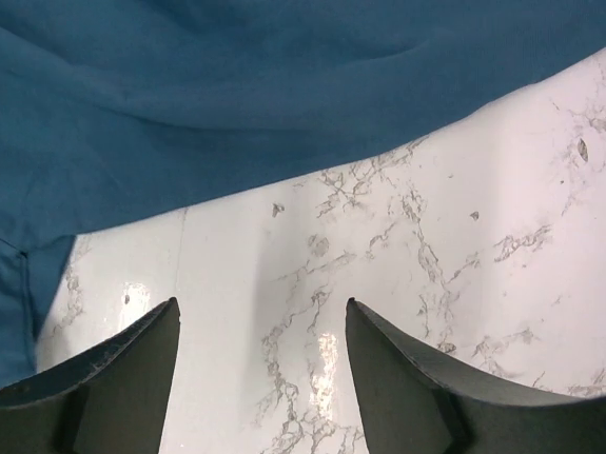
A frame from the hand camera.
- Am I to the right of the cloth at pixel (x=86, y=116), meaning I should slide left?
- Yep
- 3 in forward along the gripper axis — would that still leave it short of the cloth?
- Yep
